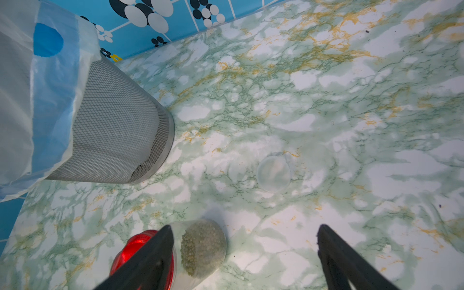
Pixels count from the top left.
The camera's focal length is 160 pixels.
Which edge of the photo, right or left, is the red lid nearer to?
left
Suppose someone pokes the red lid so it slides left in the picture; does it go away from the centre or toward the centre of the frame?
away from the centre
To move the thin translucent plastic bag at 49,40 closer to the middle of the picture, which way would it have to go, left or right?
right
